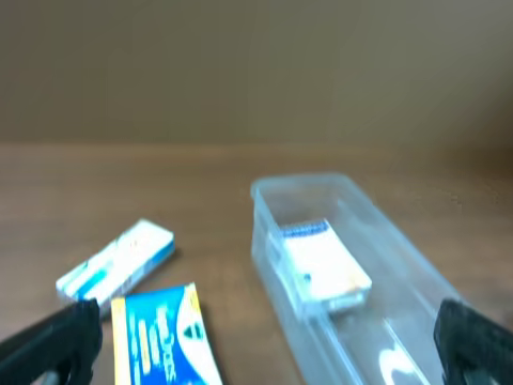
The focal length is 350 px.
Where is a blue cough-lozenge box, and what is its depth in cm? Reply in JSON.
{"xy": [164, 352], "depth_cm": 28.8}
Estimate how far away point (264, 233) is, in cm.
36.6
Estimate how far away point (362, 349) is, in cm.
35.2
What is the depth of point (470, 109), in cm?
75.9
